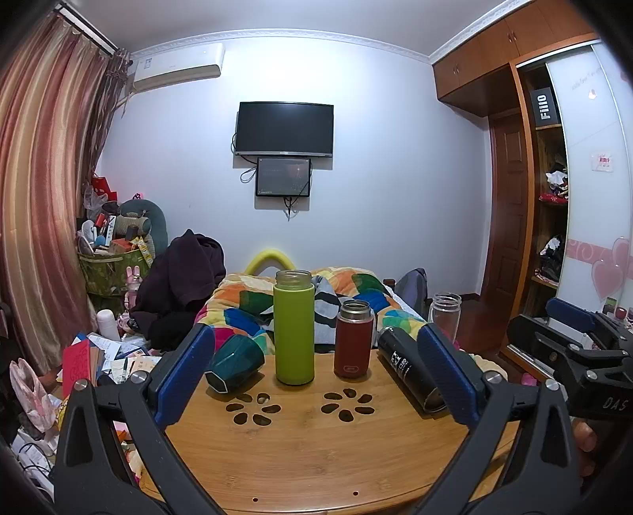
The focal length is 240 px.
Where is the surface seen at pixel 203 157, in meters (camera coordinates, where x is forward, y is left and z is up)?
(1.655, 0.887, 0.770)

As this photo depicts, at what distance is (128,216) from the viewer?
1.474 meters

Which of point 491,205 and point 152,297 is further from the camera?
point 491,205

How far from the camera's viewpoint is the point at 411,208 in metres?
1.989

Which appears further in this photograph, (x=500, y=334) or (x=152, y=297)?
(x=500, y=334)

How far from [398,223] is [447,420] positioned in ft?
6.217

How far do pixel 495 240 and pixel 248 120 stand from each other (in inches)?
101.56

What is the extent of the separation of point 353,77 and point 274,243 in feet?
5.231

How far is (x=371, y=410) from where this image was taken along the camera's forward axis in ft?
0.955

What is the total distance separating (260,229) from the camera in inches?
72.70

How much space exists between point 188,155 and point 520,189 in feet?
9.720

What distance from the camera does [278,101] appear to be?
1.604 metres

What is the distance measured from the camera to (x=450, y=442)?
20.2 cm

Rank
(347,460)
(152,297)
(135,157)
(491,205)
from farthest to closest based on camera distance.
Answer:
(491,205)
(135,157)
(152,297)
(347,460)

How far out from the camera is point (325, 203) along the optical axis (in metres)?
1.876

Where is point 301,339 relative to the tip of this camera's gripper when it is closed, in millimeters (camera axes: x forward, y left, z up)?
(220, 23, -91)

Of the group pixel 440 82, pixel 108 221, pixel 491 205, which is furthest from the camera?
pixel 491 205

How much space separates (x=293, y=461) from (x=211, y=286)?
2.847ft

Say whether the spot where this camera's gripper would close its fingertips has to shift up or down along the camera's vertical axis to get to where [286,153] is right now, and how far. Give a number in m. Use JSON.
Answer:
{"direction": "up", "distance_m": 0.795}

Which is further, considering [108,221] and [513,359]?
[108,221]

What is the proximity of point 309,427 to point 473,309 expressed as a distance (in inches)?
98.46

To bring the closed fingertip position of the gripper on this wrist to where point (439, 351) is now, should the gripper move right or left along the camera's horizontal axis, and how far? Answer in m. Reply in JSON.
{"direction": "right", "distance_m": 0.052}

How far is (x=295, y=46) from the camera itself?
5.073ft

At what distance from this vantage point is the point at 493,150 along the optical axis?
190.2cm

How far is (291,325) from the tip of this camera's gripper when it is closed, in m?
0.226

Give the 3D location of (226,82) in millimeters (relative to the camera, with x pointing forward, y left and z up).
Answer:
(1543, 746, 1430)

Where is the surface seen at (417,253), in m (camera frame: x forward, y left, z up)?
(2.081, -0.914, 0.018)
